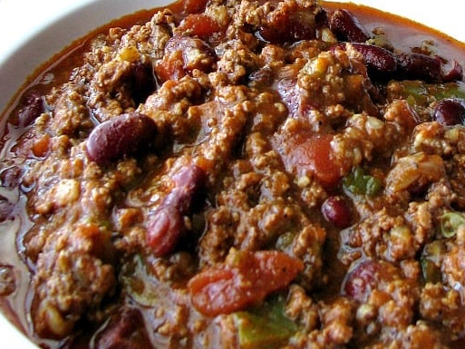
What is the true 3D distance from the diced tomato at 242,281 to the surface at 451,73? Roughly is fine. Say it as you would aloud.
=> Twelve centimetres
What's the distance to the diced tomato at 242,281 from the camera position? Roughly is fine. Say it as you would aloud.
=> Thirty-four centimetres
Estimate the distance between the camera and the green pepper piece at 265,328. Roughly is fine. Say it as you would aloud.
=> Thirty-three centimetres
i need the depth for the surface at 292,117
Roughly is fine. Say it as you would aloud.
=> Thirty-nine centimetres
